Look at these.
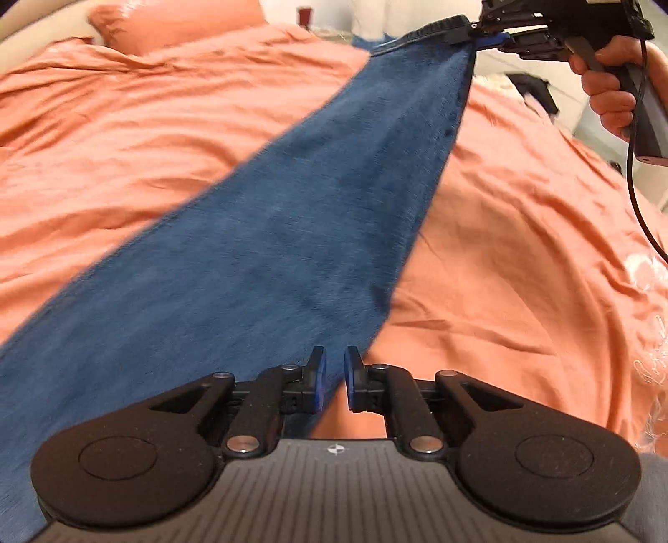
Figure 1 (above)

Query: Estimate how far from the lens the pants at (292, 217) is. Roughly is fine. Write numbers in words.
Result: twenty-five centimetres
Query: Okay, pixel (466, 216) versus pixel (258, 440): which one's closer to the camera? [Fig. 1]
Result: pixel (258, 440)
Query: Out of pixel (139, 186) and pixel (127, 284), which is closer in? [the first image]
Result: pixel (127, 284)
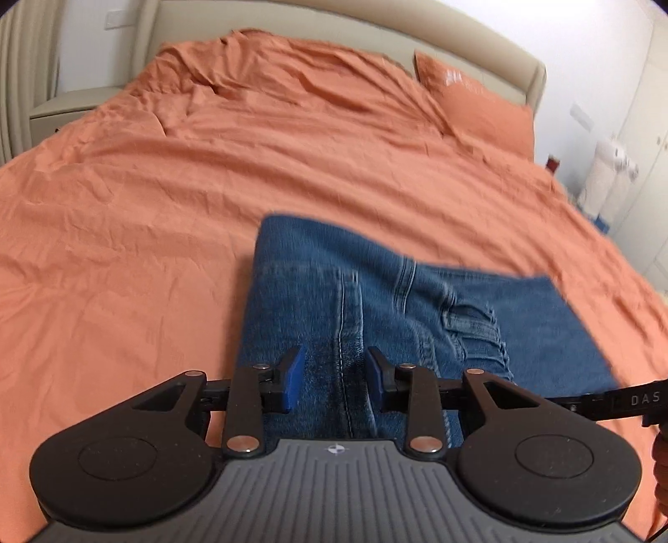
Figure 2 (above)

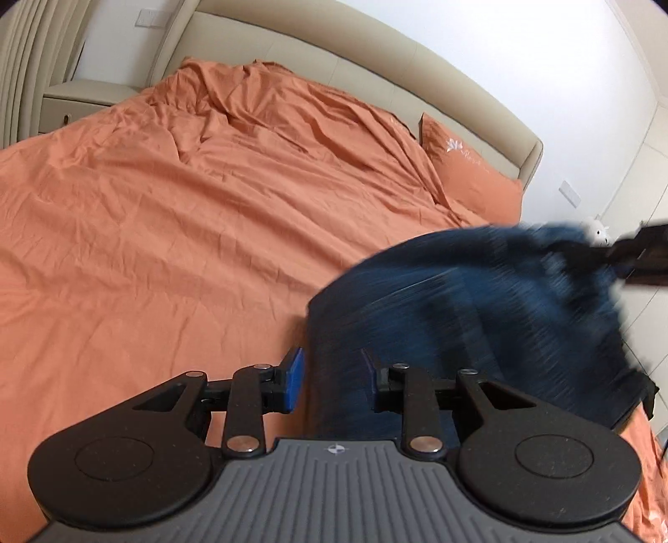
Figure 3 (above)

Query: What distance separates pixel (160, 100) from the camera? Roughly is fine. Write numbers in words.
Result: sixty-nine centimetres
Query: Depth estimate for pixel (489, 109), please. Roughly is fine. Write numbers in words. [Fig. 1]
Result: forty-eight centimetres
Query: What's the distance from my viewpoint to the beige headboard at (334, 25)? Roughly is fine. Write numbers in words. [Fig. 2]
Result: eighty-six centimetres
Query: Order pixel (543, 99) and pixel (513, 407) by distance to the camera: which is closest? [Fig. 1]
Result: pixel (513, 407)
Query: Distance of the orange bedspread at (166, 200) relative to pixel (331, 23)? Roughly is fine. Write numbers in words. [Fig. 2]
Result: one hundred five centimetres
